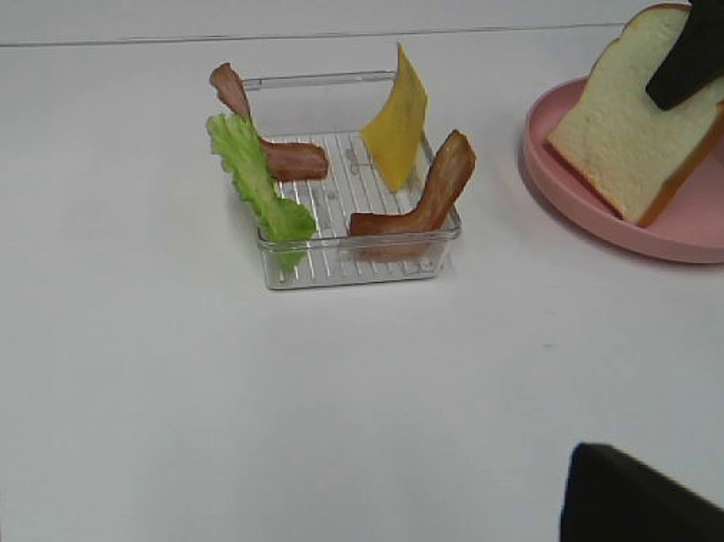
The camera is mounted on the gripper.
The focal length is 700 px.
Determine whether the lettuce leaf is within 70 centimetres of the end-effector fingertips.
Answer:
Yes
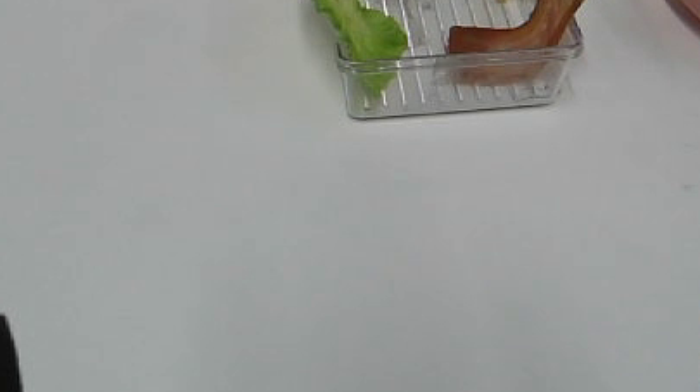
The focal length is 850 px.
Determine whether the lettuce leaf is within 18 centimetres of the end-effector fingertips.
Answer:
No
